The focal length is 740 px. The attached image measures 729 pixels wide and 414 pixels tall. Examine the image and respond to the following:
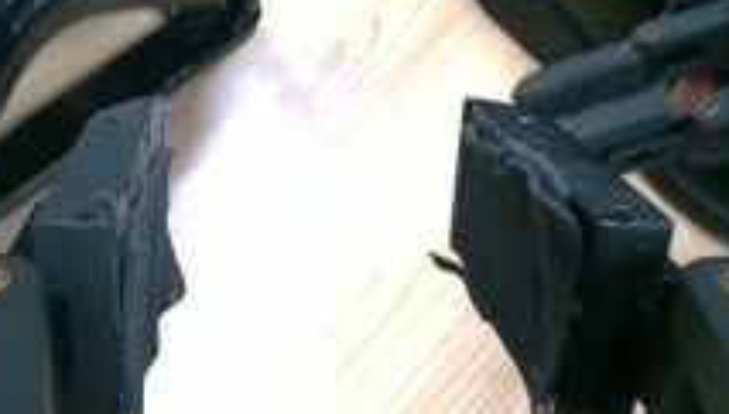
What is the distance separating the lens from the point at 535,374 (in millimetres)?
90

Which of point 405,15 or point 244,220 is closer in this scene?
point 244,220

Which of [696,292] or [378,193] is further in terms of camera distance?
[378,193]

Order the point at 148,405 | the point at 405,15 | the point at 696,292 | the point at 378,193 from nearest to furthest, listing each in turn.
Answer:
the point at 696,292 < the point at 148,405 < the point at 378,193 < the point at 405,15

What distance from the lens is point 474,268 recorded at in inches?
4.23

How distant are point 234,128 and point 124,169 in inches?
10.91

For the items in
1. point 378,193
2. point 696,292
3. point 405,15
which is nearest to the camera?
point 696,292

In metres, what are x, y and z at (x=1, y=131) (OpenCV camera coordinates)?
(-0.159, -0.032, 0.303)

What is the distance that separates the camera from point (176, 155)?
1.103ft

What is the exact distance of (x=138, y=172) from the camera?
86 mm

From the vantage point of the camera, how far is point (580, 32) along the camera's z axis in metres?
0.427

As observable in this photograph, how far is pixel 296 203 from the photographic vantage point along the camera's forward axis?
0.351m

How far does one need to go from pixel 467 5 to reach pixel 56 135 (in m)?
0.259

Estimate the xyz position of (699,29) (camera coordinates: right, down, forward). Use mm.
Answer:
(102, -56, 244)

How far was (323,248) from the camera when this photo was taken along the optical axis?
34.7 cm

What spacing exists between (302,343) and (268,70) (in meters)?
0.141

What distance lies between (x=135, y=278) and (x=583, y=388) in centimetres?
5.0

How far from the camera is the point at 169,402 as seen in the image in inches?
11.51

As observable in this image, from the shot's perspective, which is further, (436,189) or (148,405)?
(436,189)

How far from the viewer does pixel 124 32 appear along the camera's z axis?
13.84 inches

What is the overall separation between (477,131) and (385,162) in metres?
0.276

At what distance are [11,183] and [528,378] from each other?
260 millimetres

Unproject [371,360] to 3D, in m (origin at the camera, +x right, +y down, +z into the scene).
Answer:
(0.001, 0.067, 0.335)
